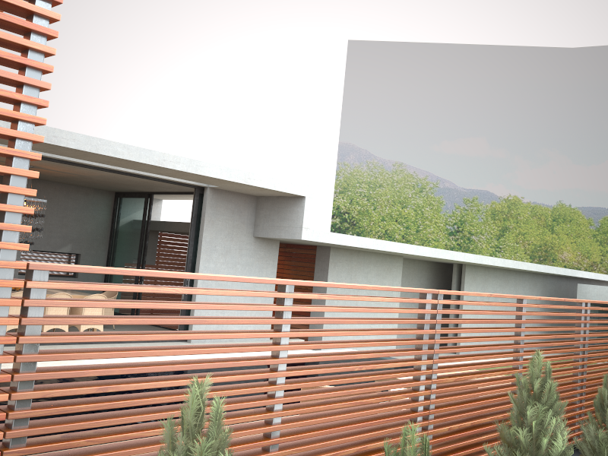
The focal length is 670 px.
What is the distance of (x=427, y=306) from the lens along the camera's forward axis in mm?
5783

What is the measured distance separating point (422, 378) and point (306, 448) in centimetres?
151

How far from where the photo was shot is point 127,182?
49.5ft

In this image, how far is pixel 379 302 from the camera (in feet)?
61.9

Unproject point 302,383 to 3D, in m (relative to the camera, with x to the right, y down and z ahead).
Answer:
(-0.01, 1.05, 4.60)

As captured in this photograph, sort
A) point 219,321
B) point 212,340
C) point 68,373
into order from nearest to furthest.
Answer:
point 68,373 < point 219,321 < point 212,340

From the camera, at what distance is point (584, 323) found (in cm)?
860

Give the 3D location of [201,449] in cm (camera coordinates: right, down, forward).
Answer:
(-42, 91, 283)

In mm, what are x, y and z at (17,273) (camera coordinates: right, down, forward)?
(-6527, 1040, 15458)

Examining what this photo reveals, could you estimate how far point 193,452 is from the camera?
111 inches

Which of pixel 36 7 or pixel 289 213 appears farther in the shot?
pixel 289 213

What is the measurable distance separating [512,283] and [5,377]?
2374cm

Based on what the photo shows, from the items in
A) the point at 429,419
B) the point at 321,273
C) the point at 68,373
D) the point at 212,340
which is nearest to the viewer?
the point at 68,373

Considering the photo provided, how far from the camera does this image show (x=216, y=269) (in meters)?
14.5

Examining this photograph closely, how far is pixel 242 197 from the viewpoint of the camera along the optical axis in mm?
14954

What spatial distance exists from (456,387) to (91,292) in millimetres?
13464

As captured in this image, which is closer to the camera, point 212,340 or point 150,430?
point 150,430

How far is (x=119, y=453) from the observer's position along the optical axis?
3.57 m

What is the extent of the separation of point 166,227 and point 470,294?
40.5 ft

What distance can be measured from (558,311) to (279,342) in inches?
1033

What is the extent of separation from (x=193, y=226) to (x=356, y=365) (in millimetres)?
9604

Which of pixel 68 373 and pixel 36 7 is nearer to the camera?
pixel 36 7

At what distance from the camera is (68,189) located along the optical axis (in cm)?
1705
